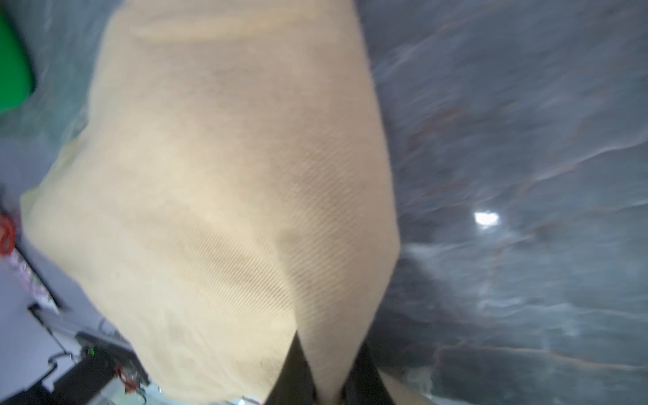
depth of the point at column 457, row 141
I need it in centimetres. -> 8.7 centimetres
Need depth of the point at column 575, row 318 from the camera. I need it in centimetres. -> 9.7 centimetres
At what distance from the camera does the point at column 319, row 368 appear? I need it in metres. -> 0.064 metres
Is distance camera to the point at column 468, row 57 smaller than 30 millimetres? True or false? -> false
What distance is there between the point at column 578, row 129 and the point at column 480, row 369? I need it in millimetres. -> 120 millimetres
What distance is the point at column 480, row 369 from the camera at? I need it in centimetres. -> 12.5 centimetres
